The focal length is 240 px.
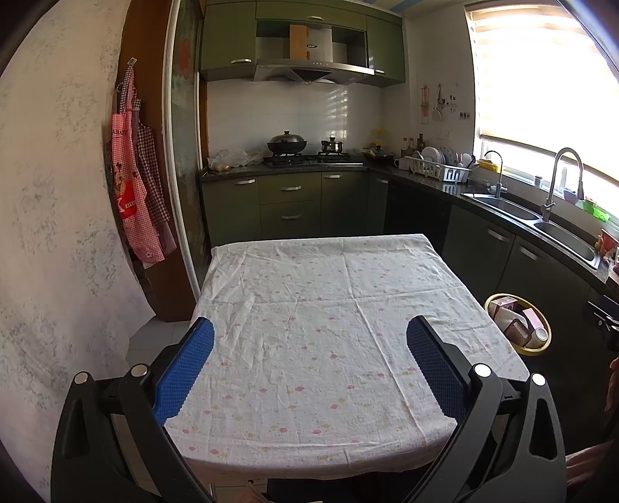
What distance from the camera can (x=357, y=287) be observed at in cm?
49.7

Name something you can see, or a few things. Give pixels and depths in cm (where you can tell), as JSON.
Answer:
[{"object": "table", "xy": [310, 387], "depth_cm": 29.2}, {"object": "yellow-rimmed trash bin", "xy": [540, 350]}]

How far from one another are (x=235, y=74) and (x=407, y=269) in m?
1.965

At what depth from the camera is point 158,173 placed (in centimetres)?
92.1

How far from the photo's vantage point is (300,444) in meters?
0.215

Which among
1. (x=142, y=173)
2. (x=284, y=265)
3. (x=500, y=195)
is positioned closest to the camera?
(x=284, y=265)

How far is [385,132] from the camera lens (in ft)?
6.809

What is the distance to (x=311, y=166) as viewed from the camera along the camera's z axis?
1.649 metres

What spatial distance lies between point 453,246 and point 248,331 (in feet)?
3.588

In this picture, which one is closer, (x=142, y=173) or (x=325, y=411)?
(x=325, y=411)

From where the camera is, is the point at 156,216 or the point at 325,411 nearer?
the point at 325,411

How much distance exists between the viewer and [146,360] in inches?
40.71

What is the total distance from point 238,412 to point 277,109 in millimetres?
2174

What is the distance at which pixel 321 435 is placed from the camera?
226 mm

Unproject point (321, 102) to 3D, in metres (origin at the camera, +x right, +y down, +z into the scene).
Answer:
(0.136, -1.412, 1.882)

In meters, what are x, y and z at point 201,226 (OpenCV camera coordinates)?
(-0.744, -0.202, 1.563)

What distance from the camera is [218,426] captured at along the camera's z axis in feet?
0.749

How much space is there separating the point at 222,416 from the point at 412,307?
38.8 centimetres
